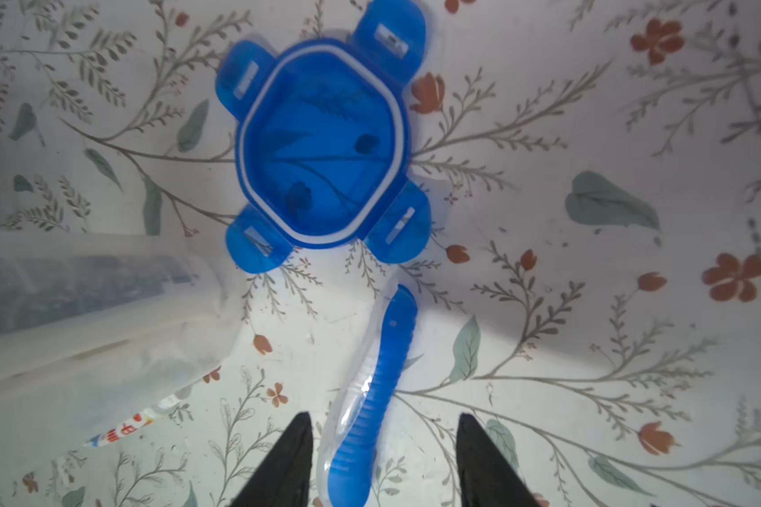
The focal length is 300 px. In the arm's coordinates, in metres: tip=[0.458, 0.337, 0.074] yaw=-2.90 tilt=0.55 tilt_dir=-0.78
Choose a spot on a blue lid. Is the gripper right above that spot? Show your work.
Blue lid: pixel (317, 106)
Going straight down, the gripper lands at: (415, 380)
Offset right in the picture: about -0.046 m
Offset up in the picture: about 0.119 m
Picture right, in the arm's axes = (cos(yaw), sin(yaw)) = (cos(-2.90), sin(-2.90)) = (-0.971, -0.239)
Picture up, in the arm's axes = (-sin(yaw), cos(yaw)) = (0.239, -0.971)
Move = offset right * picture right + offset up * picture up = -0.046 * (-0.971, -0.239) + 0.119 * (0.239, -0.971) = (0.073, -0.105) m
New position = tip + move = (0.458, 0.337) + (0.073, -0.105) = (0.531, 0.232) m
Distance to move = sqrt(0.073^2 + (-0.105)^2) = 0.128 m
Lined up (within 0.02 m)? 0.128 >= 0.02, so no
